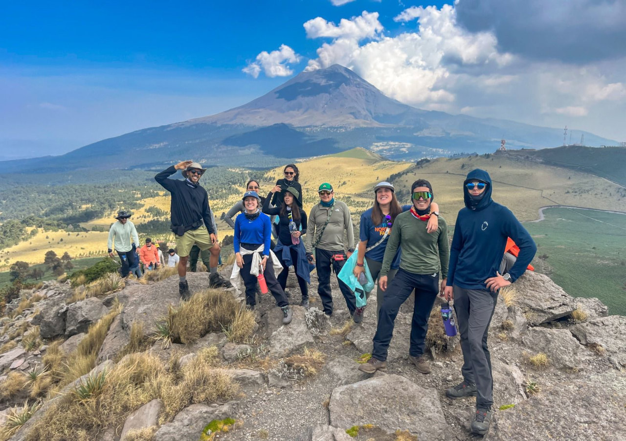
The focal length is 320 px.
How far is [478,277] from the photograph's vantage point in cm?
343

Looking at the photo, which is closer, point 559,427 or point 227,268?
point 559,427

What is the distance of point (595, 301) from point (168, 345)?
9744 mm

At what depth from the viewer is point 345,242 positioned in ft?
18.7

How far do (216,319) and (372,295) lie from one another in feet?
11.8

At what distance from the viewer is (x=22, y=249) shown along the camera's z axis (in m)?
66.8

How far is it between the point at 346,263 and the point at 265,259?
4.58 ft

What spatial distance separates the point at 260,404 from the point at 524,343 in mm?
4357

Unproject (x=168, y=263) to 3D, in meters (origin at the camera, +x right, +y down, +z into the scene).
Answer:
(-5.56, 1.65, 12.34)

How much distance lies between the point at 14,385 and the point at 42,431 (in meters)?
3.41

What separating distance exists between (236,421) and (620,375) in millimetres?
4884

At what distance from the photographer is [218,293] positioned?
6.10m

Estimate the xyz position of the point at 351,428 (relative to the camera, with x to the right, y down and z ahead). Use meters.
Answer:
(0.41, 2.19, 3.38)

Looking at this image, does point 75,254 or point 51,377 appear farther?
point 75,254

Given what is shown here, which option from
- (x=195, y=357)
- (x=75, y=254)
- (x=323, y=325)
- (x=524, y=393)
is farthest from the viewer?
(x=75, y=254)

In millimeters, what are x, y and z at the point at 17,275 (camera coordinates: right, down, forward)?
(-29250, 5501, 31750)

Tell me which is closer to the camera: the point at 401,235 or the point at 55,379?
the point at 401,235

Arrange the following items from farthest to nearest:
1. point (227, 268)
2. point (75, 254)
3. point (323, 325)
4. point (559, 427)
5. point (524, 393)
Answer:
1. point (75, 254)
2. point (227, 268)
3. point (323, 325)
4. point (524, 393)
5. point (559, 427)

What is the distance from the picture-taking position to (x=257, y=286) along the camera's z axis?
6.98 meters

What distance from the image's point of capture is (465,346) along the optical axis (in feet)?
12.2

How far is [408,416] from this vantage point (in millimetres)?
3445

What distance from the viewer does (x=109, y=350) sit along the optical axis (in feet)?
17.7

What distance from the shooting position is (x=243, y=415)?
3.79 m
